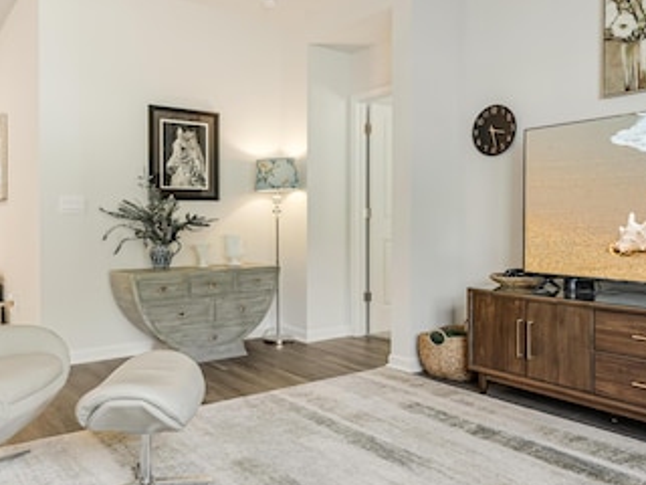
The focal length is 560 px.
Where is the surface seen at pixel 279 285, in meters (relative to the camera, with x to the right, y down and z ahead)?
(-0.39, 0.38, 4.98)

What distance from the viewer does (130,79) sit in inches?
167

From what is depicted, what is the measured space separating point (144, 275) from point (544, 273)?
2.57 m

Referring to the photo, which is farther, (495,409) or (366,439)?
(495,409)

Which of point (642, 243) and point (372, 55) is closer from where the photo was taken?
point (642, 243)

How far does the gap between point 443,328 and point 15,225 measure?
3406 millimetres

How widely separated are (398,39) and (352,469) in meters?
2.86

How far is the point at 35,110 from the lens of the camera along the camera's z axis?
3.88 meters

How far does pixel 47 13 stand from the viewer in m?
3.79

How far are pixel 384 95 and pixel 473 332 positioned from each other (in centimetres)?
233

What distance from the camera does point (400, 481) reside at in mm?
2235

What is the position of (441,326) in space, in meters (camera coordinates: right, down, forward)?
(0.82, 0.58, 4.00)

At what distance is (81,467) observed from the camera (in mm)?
2337

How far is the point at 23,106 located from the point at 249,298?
88.3 inches

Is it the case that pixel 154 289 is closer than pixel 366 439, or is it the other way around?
pixel 366 439

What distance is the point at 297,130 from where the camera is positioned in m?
4.90

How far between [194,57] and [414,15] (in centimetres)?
183

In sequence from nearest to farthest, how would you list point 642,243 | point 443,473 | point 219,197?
point 443,473 → point 642,243 → point 219,197

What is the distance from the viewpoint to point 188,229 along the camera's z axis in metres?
4.55

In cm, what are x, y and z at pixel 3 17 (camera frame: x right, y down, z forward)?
(-269, -189, 462)

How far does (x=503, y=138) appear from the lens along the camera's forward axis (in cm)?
379

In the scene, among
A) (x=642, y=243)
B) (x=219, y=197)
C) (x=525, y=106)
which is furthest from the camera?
(x=219, y=197)

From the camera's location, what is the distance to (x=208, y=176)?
462 centimetres
